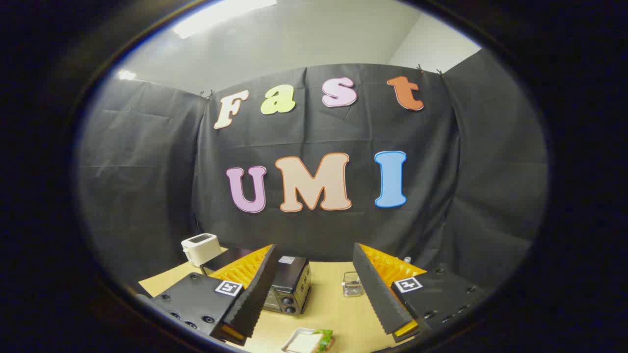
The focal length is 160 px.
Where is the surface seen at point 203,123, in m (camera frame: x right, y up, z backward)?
(-0.899, 0.534, -0.943)

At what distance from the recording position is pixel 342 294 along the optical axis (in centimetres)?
50.3

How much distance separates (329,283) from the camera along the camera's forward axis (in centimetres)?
59.7

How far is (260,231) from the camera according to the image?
87.1cm

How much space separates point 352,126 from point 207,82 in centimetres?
139.7

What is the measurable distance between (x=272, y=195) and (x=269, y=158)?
231mm

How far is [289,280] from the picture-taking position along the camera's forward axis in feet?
1.272

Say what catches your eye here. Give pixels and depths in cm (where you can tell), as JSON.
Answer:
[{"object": "black toaster oven", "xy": [290, 283], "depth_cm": 37.0}, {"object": "wooden table", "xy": [333, 304]}, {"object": "small white plate", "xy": [290, 340]}, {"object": "small clear container", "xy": [352, 284]}, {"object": "white pop-up toaster", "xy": [201, 248], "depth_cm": 60.1}]

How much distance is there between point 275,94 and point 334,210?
2.773 feet

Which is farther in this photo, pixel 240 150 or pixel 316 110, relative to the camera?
pixel 240 150

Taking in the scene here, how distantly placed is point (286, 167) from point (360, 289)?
722 millimetres

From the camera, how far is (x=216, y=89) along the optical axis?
0.933 meters

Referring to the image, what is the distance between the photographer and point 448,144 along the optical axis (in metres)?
0.647

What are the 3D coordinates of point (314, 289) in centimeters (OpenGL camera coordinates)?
(-1.7, -52.8, -54.7)

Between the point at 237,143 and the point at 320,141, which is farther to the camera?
the point at 237,143

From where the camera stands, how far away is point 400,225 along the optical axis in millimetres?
728

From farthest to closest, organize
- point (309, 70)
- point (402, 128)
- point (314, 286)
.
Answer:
1. point (309, 70)
2. point (402, 128)
3. point (314, 286)

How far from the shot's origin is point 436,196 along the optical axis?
68.8 centimetres
